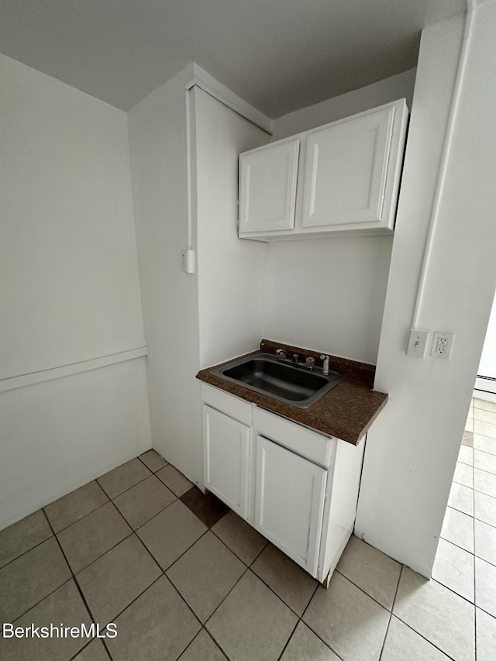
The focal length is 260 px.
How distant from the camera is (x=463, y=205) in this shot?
102cm

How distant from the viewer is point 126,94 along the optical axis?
152 centimetres

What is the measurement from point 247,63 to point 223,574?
8.10 ft

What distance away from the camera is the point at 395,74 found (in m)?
1.29

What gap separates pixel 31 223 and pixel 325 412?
176cm

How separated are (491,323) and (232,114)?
3560mm

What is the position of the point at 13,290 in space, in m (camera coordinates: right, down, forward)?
(-1.23, -0.21, 1.39)

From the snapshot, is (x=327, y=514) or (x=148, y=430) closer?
(x=327, y=514)

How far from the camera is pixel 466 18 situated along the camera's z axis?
3.08 feet

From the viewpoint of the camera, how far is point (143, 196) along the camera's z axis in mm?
1708

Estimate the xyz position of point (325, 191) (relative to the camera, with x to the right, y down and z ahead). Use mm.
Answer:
(360, -647, 1231)

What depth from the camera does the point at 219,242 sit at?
1.54 metres

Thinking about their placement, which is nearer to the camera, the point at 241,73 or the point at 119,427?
the point at 241,73

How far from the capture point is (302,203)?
1.31m

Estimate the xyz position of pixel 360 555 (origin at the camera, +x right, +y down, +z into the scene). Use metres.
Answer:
(0.60, 1.20, 1.41)

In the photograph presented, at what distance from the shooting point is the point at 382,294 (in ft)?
4.72

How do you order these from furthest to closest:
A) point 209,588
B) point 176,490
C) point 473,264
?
point 176,490 → point 209,588 → point 473,264

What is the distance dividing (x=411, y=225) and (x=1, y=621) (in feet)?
7.88

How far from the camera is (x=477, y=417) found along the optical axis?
2.75m

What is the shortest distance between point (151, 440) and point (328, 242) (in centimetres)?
202

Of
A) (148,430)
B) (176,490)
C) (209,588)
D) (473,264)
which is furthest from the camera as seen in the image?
(148,430)

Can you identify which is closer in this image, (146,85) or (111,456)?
(146,85)

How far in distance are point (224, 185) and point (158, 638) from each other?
2.13 meters
